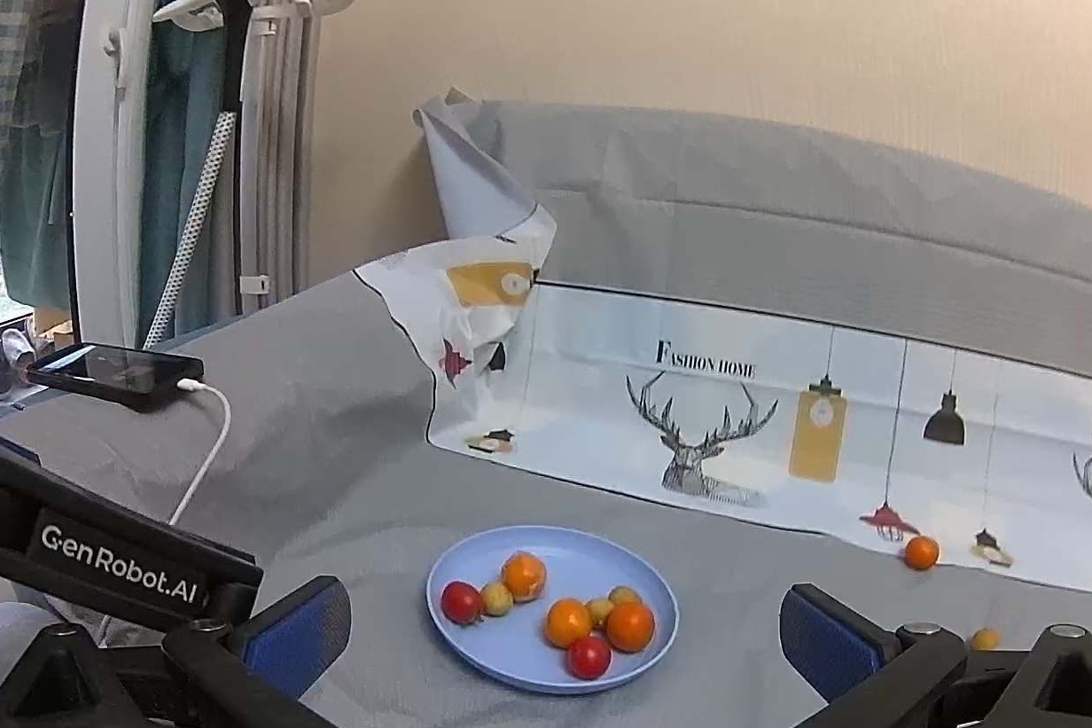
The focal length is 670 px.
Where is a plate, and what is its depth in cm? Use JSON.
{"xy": [510, 651], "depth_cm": 47.0}
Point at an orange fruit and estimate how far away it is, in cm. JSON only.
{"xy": [570, 622], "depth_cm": 47.4}
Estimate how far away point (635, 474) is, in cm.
76.0
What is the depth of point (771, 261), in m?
0.778
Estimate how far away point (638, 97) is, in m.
0.911
